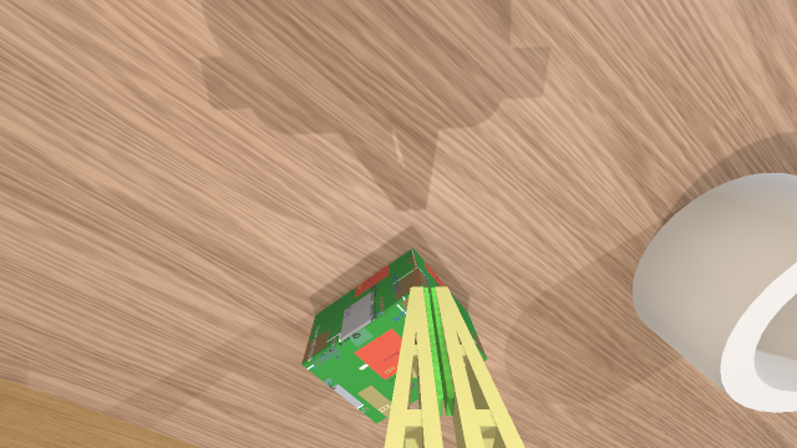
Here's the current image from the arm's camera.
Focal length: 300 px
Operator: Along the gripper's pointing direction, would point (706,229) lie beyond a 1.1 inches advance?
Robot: Yes
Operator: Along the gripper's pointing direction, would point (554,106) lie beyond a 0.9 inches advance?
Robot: Yes
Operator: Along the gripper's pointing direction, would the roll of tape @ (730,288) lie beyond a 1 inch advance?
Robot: No
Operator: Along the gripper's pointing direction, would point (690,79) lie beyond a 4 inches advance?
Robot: No
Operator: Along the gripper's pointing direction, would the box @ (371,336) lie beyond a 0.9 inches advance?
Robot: No
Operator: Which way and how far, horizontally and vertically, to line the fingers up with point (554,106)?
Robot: Right 2.2 inches and up 2.3 inches
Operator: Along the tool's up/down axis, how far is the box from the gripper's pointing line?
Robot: Down 1.2 inches
